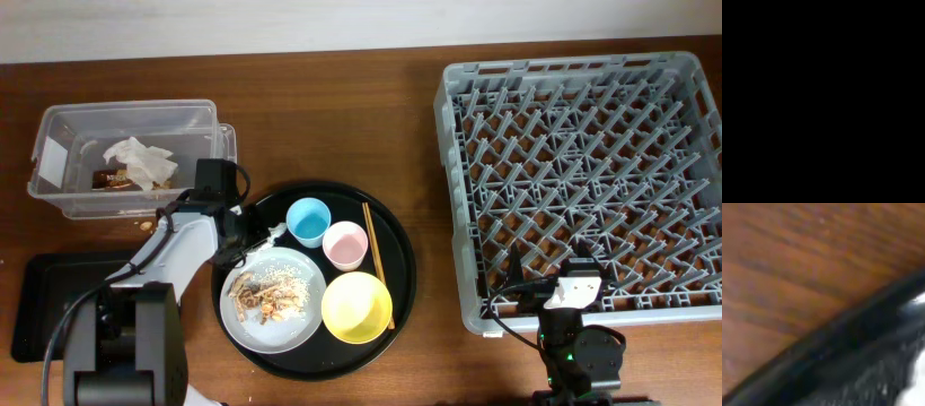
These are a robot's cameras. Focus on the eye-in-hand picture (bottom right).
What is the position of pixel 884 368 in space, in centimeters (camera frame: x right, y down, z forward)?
(1.4, 1.5, 9.2)

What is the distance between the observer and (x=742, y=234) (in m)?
0.096

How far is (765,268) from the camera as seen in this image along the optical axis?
96mm

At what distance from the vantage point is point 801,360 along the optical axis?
0.299ft

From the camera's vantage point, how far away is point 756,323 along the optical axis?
99 mm

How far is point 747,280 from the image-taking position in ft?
0.318

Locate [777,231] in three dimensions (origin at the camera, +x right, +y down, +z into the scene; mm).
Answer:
(-9, -15, 95)

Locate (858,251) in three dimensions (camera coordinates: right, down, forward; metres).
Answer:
(0.008, -0.012, 0.094)

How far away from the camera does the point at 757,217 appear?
95 mm

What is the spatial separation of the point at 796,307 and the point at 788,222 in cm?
1.9

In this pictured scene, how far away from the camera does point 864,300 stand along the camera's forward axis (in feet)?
0.282

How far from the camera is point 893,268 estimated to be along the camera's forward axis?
0.308ft

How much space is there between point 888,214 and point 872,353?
0.031 m

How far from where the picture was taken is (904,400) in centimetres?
8.8

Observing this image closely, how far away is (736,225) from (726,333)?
2.4 cm
